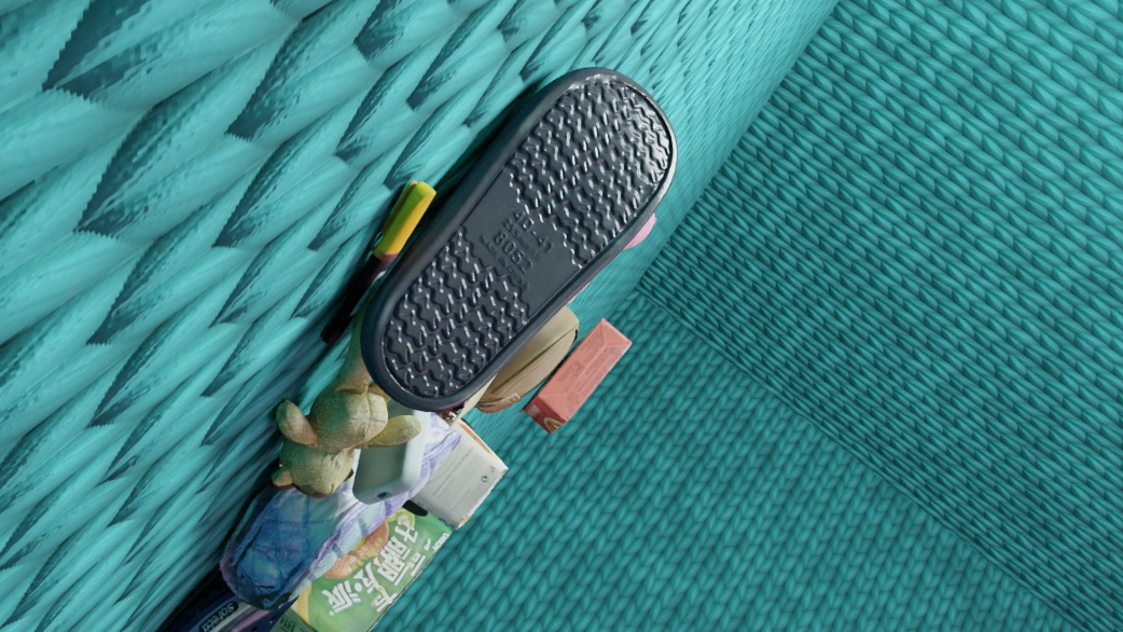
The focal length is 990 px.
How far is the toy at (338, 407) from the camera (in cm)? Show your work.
Edge pixels: (360, 316), (276, 488)
True size across the view: about 12.4 cm
Apparent size = sqrt((360 - 276)^2 + (488 - 316)^2) = 191 px
Depth = focal length * true size / apparent size = 990 * 12.4 / 191 = 64.3 cm
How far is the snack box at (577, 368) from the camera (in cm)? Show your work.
Edge pixels: (617, 329), (538, 424)
True size across the view: about 13.6 cm
Apparent size = sqrt((617 - 538)^2 + (424 - 329)^2) = 124 px
Depth = focal length * true size / apparent size = 990 * 13.6 / 124 = 108.6 cm
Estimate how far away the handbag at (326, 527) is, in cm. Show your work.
Edge pixels: (230, 590), (434, 415)
True size across the view: about 21.4 cm
Apparent size = sqrt((434 - 230)^2 + (590 - 415)^2) = 269 px
Depth = focal length * true size / apparent size = 990 * 21.4 / 269 = 78.8 cm
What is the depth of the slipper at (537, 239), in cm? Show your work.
Edge pixels: (648, 93), (381, 389)
True size across the view: about 25.3 cm
Apparent size = sqrt((648 - 381)^2 + (389 - 93)^2) = 399 px
Depth = focal length * true size / apparent size = 990 * 25.3 / 399 = 62.8 cm
